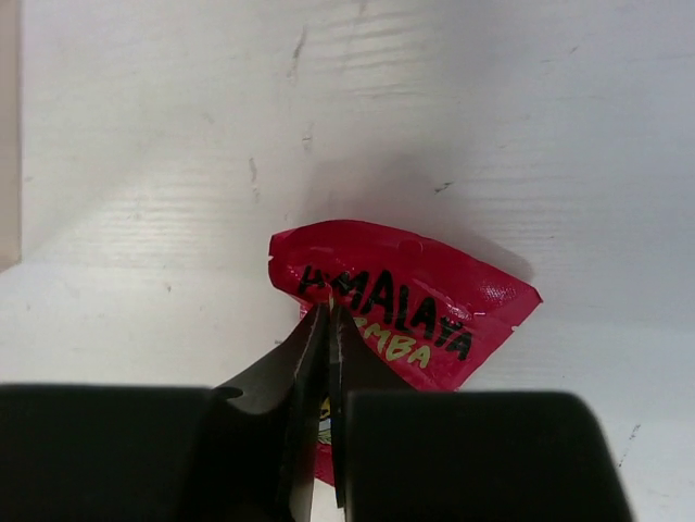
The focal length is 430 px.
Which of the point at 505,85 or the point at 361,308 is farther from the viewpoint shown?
the point at 361,308

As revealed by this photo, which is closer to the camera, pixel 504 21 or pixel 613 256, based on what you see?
pixel 504 21

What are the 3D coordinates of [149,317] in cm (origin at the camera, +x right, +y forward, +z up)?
(-8.9, 18.9, -2.2)

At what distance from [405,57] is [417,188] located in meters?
0.039

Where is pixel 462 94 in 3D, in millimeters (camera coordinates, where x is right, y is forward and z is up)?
(33, 122, 50)

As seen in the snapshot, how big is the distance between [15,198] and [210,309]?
0.299ft

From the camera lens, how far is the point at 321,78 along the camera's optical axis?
0.422ft

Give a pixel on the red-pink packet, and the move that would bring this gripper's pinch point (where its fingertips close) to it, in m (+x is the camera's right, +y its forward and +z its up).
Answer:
[422,294], offset (0.031, -0.010, 0.008)

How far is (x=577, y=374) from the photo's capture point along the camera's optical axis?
0.510 feet

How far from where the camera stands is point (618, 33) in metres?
0.108

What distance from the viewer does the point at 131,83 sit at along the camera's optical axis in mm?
142

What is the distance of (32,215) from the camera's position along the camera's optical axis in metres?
0.177

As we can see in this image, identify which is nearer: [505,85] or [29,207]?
[505,85]

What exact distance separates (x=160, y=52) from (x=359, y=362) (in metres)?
0.118

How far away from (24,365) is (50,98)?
15.1 centimetres

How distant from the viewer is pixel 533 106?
120 mm

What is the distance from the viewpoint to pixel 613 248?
0.132m

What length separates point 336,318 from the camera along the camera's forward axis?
130 mm
